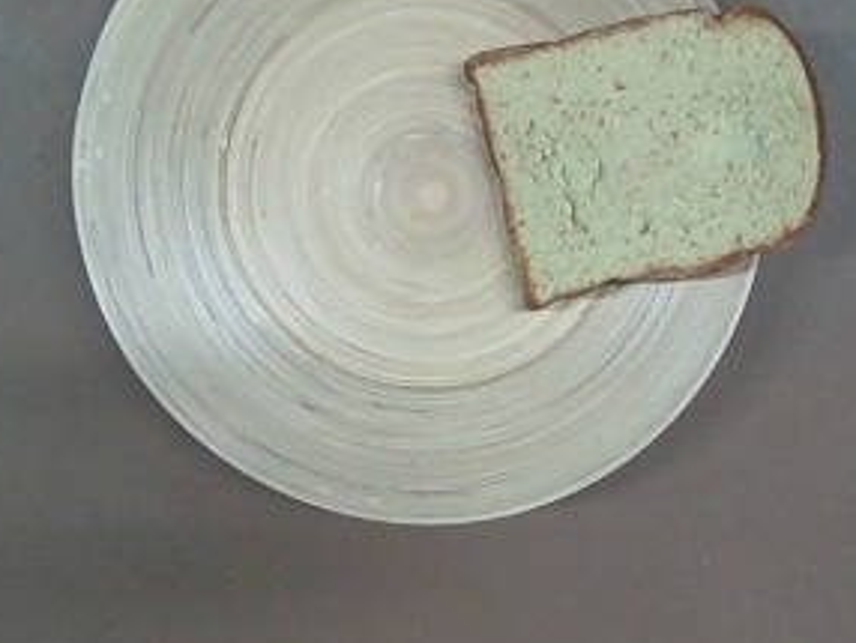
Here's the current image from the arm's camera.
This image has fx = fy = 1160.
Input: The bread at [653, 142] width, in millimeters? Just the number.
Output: 140
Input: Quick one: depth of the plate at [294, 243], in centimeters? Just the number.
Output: 54.1
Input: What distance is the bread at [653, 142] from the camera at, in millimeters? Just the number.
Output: 495
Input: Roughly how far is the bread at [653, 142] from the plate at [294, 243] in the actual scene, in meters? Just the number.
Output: 0.174
